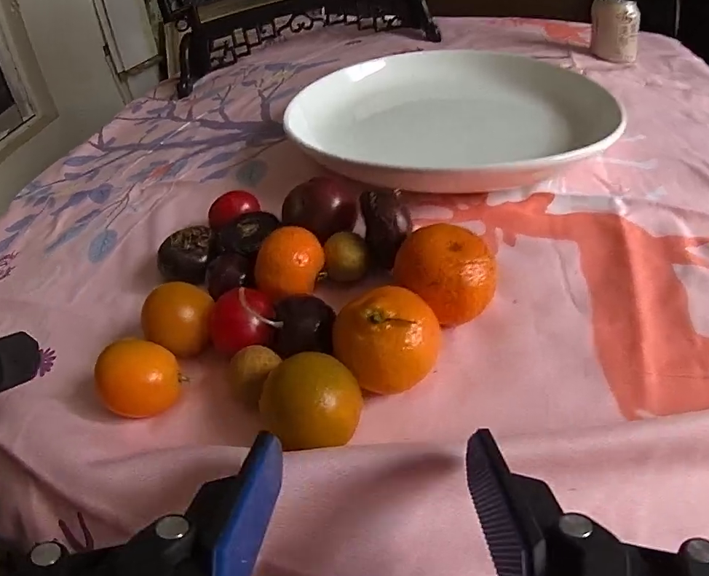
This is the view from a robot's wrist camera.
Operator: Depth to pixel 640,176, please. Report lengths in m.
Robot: about 0.256 metres
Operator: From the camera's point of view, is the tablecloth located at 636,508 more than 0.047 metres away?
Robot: yes
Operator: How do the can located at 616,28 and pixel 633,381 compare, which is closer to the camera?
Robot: pixel 633,381
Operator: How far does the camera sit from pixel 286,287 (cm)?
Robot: about 20.0 centimetres
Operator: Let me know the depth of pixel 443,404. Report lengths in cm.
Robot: about 16.6 centimetres
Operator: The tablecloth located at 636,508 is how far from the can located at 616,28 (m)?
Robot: about 0.566 metres
